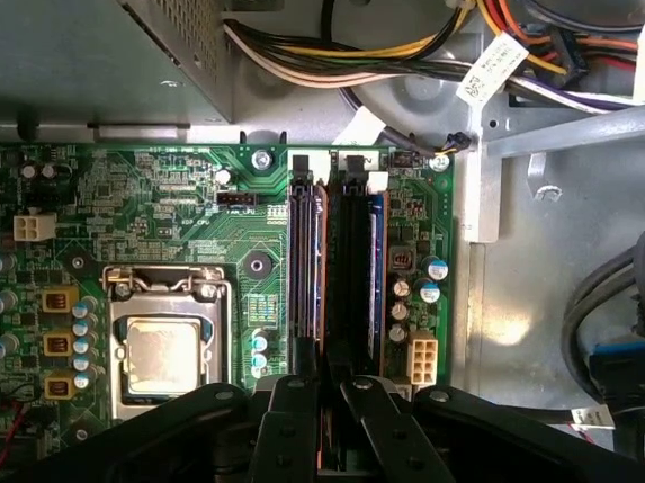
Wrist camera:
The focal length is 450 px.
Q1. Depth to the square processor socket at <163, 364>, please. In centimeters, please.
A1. 18.4 cm

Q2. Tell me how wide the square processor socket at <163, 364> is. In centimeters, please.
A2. 3.0 cm

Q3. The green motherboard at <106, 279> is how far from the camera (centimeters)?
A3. 18.1 cm

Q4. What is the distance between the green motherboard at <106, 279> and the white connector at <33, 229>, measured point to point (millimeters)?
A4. 34 mm

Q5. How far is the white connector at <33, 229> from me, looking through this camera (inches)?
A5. 6.8 in

